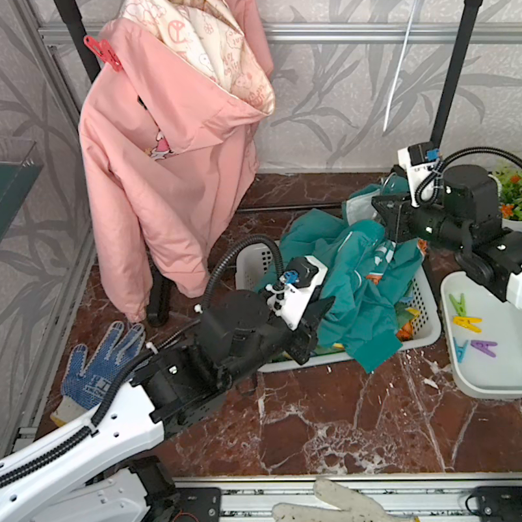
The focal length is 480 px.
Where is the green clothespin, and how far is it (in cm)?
(459, 305), 97.6 cm
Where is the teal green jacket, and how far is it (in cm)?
(359, 261), 72.7 cm
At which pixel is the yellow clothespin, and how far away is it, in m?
(461, 320), 0.952 m
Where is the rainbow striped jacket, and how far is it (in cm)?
(405, 315), 88.0 cm
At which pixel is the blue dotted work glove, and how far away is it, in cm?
(83, 381), 88.9 cm
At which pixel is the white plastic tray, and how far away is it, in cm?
(496, 350), 92.8 cm
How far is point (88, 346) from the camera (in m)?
0.930
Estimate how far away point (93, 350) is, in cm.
92.5
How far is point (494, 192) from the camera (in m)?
0.603
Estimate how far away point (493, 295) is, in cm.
60.7
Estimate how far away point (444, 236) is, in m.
0.668
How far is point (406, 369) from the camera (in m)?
0.906
